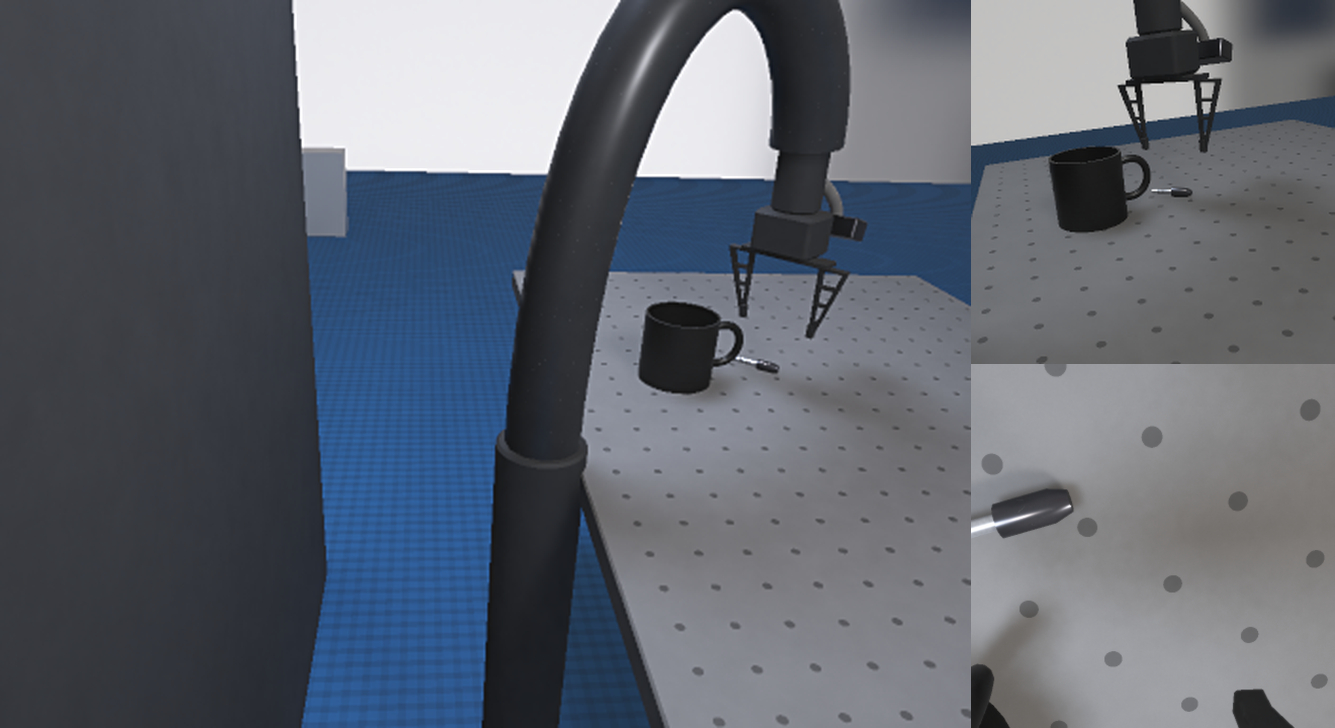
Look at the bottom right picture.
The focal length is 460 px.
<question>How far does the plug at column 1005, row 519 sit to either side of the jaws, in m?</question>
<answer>left 0.026 meters</answer>
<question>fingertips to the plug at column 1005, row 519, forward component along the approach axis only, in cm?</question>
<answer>approximately 6.1 centimeters</answer>
